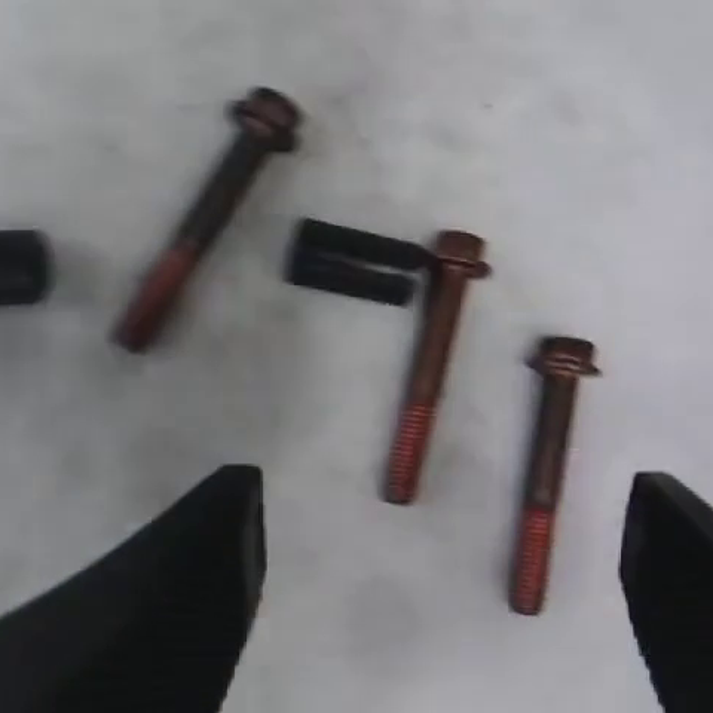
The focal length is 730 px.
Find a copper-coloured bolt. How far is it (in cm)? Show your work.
Position in the image: (563, 360)
Edge pixels: (543, 604), (567, 337)
Size in pixels = sqrt((567 - 543)^2 + (604 - 337)^2) = 268 px
True size: about 7.0 cm
Depth = focal length * true size / size in pixels = 730 * 7.0 / 268 = 19.1 cm
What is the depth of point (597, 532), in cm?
20.9
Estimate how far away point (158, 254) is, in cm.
19.2
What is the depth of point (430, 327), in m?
0.195
